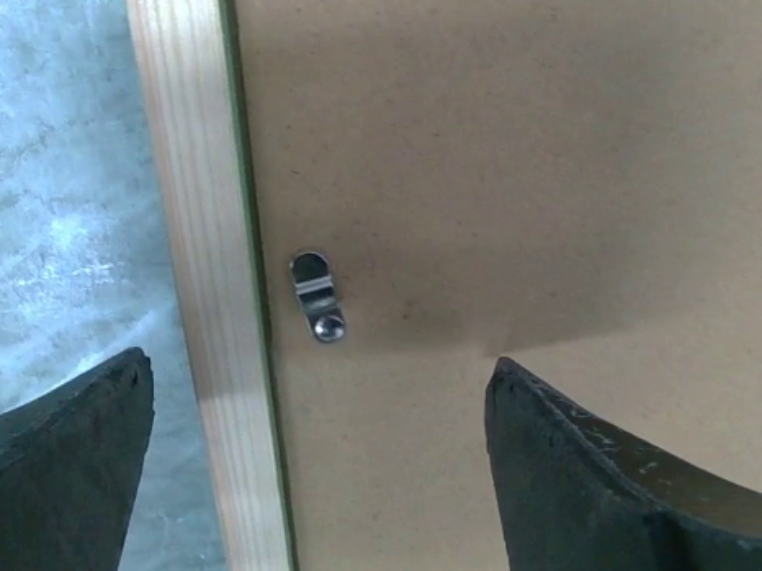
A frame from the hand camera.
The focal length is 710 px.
Is the closest approach of the TCP's axis to the metal clip within 30 mm? Reply YES or NO.
YES
How far is it, along the gripper's heading, from the fingertips to the metal clip, in millimetres?
Looks like 11 mm.
